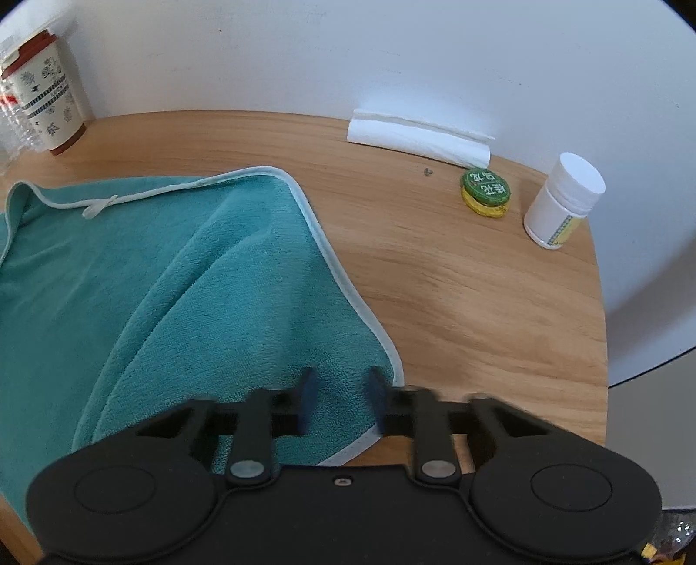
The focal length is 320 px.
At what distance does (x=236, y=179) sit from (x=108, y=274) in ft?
0.424

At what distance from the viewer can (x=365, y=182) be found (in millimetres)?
243

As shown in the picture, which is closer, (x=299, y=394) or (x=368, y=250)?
(x=299, y=394)

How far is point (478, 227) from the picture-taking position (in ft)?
0.742

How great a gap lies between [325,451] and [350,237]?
138 mm

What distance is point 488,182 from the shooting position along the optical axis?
0.754 ft

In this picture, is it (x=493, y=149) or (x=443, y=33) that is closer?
(x=443, y=33)

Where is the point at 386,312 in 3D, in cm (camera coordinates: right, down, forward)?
(2.5, 0.5, 19.5)

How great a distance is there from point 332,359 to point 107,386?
5.60 inches

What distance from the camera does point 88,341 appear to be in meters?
0.179

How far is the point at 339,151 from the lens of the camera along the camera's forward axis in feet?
0.851

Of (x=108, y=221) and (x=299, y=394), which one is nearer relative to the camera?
(x=299, y=394)

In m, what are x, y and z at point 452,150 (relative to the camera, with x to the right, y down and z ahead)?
(0.089, -0.128, 0.240)

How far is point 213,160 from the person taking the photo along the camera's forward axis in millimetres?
257

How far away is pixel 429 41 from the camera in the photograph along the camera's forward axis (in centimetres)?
17.9

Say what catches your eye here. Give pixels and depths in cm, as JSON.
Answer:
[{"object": "white capped bottle", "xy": [563, 200], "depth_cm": 17.5}, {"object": "folded white paper", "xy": [418, 137], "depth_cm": 24.5}, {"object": "small green-lidded tin", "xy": [485, 191], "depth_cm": 22.6}]

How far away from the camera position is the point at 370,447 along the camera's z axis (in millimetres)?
150

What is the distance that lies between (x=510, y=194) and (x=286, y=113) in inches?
8.92
